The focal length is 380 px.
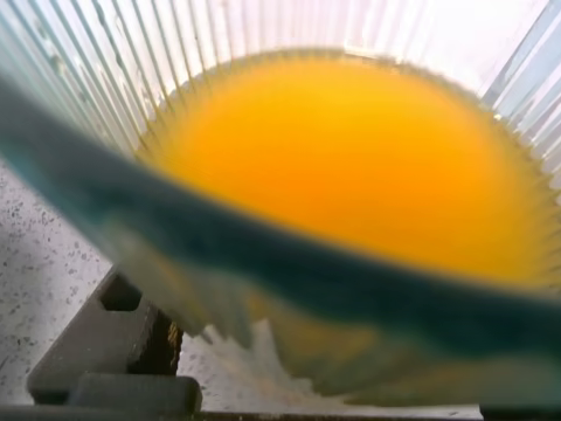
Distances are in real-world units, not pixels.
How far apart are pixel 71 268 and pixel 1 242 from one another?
4.4 centimetres

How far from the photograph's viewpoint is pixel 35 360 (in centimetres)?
18.5

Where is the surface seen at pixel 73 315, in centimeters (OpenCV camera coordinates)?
(-11.0, 5.5, 20.0)

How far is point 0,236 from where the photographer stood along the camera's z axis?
0.22 meters

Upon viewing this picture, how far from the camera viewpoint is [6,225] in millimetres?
223

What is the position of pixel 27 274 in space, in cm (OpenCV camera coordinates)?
(-13.9, 3.5, 20.8)

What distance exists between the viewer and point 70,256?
21.7 centimetres

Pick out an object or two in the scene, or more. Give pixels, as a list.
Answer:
- liquid (352,158)

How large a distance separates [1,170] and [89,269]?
9.7cm

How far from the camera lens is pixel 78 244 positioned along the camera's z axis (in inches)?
8.73

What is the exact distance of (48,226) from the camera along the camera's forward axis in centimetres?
22.6

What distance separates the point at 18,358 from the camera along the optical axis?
184 mm

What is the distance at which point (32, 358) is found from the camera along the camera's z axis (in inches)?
7.30

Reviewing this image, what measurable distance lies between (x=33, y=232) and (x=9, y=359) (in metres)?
0.07
